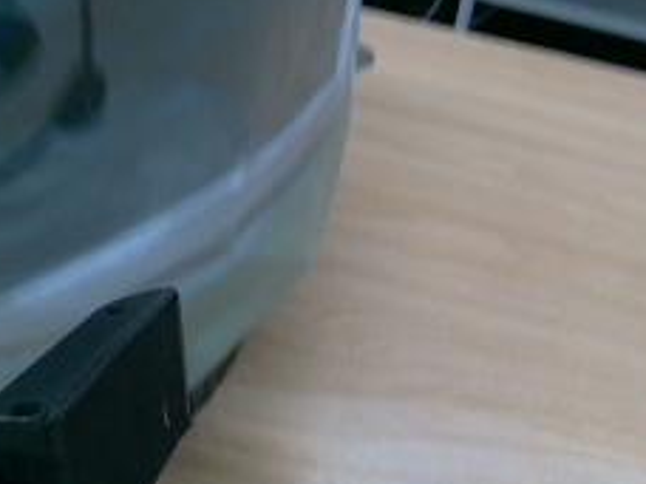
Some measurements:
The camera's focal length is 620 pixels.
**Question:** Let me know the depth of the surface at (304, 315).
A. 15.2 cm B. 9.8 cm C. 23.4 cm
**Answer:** C. 23.4 cm

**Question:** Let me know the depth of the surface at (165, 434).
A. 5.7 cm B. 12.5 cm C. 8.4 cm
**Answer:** C. 8.4 cm

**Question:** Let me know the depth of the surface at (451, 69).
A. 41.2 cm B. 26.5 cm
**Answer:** A. 41.2 cm

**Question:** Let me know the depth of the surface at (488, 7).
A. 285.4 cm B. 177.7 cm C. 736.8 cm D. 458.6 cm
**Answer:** B. 177.7 cm

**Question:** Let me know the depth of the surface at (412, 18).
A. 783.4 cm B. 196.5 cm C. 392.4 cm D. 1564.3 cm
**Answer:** B. 196.5 cm

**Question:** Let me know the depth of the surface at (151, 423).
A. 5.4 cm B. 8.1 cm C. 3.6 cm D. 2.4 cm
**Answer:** B. 8.1 cm

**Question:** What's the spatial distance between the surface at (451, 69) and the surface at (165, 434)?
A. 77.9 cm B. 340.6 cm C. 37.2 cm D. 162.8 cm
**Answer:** C. 37.2 cm

